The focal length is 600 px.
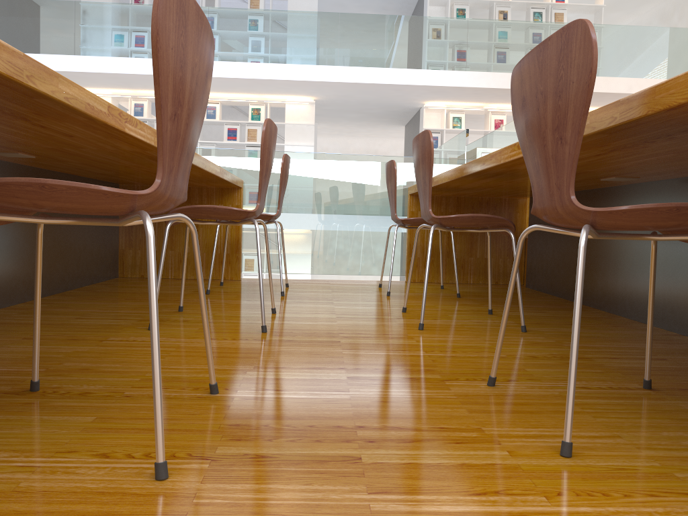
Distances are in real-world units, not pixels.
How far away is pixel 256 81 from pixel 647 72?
5.59m

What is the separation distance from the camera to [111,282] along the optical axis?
129 inches

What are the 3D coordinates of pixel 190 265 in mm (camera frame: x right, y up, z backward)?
(-922, -46, -3578)

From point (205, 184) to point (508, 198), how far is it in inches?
74.2

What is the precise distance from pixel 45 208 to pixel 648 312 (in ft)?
3.98

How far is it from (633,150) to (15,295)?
2.24m

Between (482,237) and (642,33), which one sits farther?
(642,33)

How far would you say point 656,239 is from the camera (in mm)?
1116

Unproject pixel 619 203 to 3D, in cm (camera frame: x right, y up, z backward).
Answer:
(118, 23, -257)

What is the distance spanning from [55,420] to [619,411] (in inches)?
41.6

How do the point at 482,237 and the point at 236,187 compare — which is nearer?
the point at 236,187

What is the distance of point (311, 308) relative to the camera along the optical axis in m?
2.51

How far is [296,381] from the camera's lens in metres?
1.33

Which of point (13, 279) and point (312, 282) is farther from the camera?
point (312, 282)

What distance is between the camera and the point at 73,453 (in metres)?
0.89

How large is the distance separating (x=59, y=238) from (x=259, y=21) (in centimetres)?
642

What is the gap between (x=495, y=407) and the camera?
1183 mm

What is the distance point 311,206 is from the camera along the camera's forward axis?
12.3 ft

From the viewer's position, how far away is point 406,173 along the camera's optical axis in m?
3.82

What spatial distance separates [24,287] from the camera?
7.96ft

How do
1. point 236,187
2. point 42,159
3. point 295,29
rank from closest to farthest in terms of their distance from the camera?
1. point 42,159
2. point 236,187
3. point 295,29

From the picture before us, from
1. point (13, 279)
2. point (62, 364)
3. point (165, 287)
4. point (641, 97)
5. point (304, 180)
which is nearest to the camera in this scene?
point (641, 97)

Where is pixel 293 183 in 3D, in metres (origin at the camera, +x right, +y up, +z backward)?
(-0.31, 0.47, -3.73)
